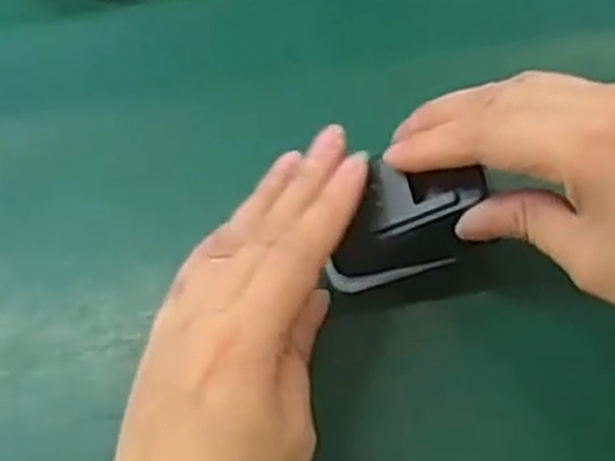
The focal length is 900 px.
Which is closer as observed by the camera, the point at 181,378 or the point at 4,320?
the point at 181,378

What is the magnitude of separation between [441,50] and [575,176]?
0.16 m

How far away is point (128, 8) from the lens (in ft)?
1.40

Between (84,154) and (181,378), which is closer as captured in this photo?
(181,378)

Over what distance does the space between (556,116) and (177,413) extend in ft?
0.48

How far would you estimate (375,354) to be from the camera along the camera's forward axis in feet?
1.14

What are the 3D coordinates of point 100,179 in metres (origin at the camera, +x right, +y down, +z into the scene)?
(-0.087, -0.022, 0.394)

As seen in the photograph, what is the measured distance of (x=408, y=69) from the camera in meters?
0.41

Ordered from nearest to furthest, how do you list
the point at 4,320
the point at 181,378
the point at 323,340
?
the point at 181,378
the point at 323,340
the point at 4,320

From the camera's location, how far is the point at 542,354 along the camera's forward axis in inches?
13.78

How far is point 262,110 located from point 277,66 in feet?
0.07

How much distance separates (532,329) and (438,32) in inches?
5.74

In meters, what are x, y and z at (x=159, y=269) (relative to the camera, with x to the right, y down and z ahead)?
(-0.060, 0.016, 0.377)

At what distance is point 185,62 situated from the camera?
1.354ft

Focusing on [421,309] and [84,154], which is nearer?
[421,309]

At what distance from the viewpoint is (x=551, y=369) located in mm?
350

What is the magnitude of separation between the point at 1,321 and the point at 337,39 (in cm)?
18.7

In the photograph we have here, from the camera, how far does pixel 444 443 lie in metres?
0.35

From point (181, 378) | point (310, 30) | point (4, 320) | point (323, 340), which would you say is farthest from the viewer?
point (310, 30)

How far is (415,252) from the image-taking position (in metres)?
0.35

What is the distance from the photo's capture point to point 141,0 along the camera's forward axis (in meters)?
0.43

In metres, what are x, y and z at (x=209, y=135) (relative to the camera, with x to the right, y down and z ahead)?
(-0.042, -0.042, 0.401)

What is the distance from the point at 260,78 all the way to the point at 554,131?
6.98 inches
